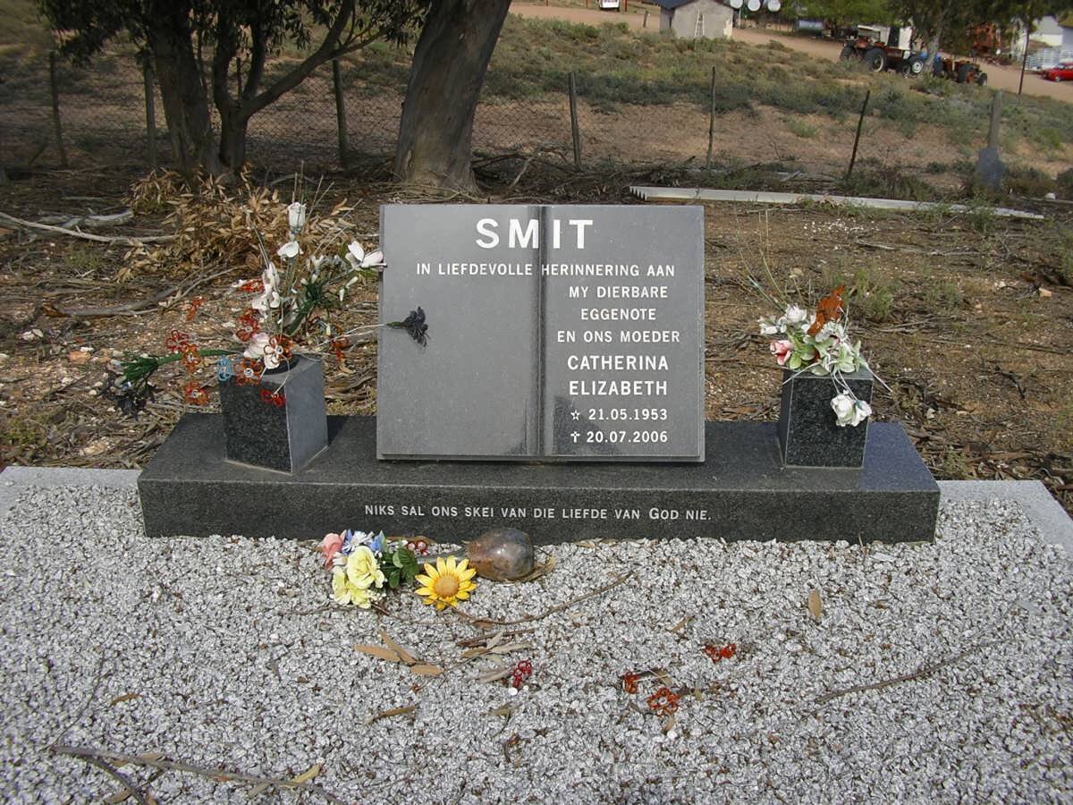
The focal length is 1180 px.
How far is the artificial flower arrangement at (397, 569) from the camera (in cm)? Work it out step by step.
Edges: (323, 566), (474, 568)
Actual span ≈ 27.9 cm
Apparent span = √((474 - 323)² + (568 - 566)²) = 151 px
Depth = focal length × actual span / apparent span = 1180 × 27.9 / 151 = 218.0 cm
